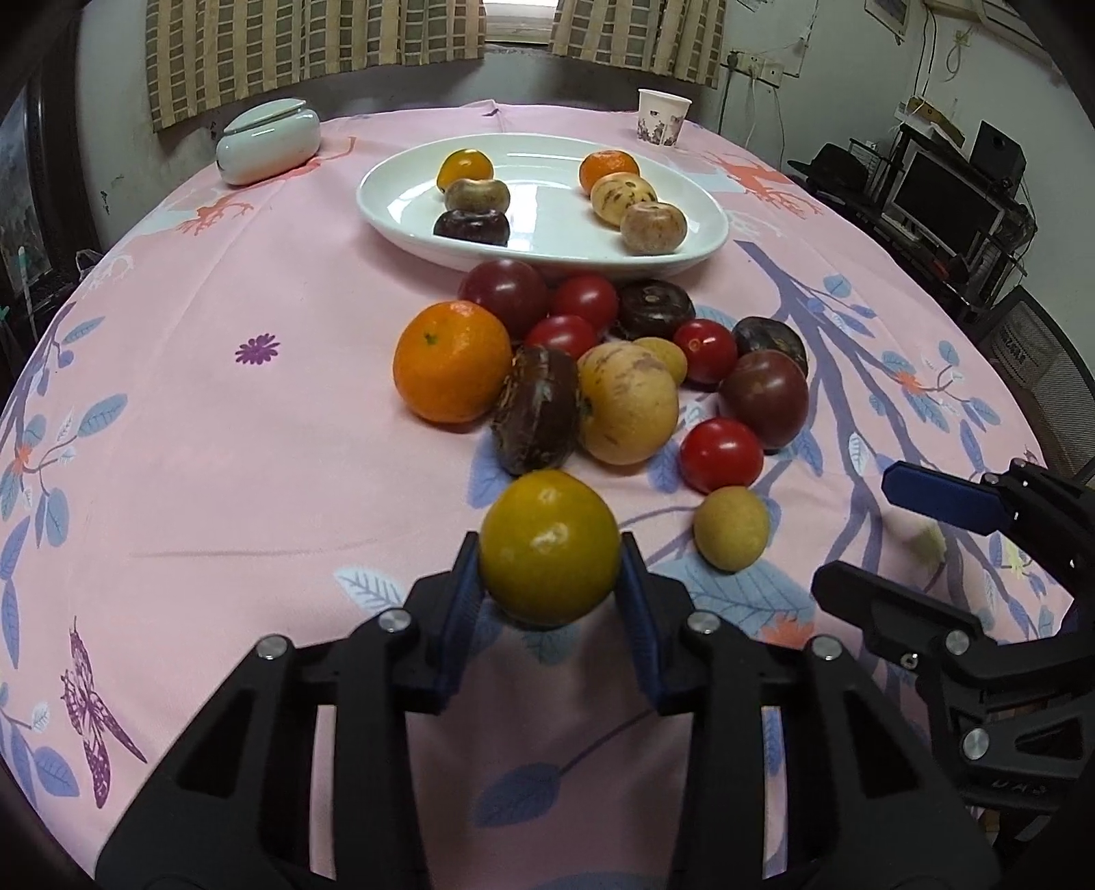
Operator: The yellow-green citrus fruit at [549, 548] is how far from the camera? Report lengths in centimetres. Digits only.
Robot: 9.3
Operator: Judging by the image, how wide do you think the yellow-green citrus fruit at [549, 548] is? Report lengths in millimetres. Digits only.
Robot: 37
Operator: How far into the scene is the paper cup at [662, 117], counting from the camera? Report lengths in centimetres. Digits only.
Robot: 41.5
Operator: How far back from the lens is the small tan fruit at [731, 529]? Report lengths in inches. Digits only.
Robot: 4.6
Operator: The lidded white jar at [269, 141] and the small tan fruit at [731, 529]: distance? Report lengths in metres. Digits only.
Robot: 0.542
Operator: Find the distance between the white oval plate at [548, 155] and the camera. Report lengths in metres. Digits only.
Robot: 0.323
